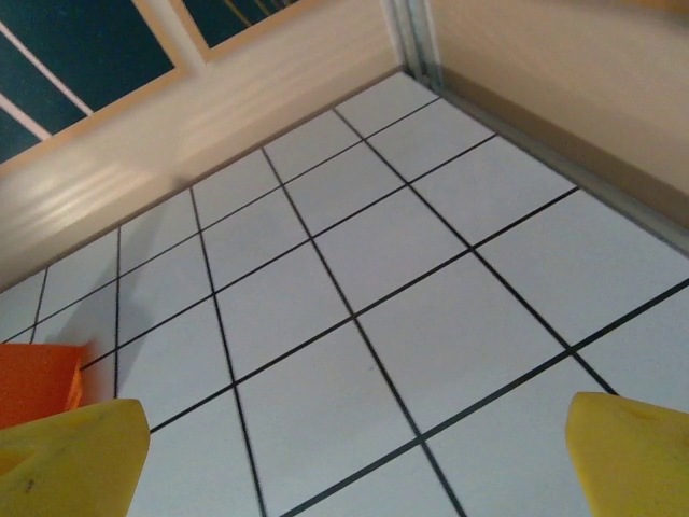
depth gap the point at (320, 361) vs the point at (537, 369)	5 cm
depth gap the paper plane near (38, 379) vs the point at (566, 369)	10 cm
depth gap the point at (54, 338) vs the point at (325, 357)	12 cm
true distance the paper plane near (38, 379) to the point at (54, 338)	9 cm
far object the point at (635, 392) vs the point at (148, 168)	the point at (148, 168)
